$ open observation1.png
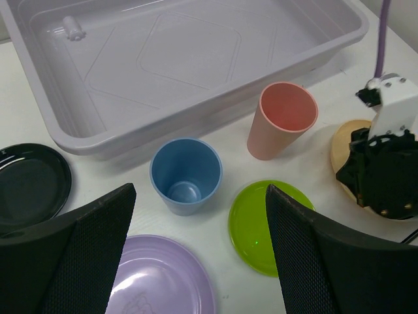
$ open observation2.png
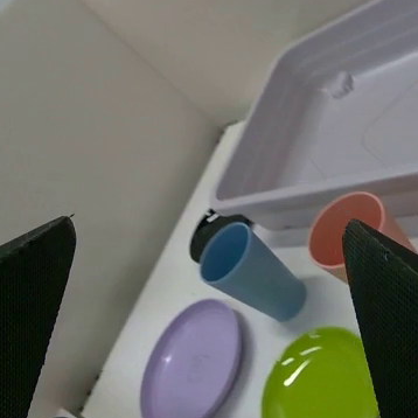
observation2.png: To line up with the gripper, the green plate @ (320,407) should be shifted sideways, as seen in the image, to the left.
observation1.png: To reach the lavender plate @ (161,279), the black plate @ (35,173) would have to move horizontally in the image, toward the right.
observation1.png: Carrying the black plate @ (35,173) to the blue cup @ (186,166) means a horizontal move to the right in the frame.
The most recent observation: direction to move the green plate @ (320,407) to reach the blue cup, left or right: left
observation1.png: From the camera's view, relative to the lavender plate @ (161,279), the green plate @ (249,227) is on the right.
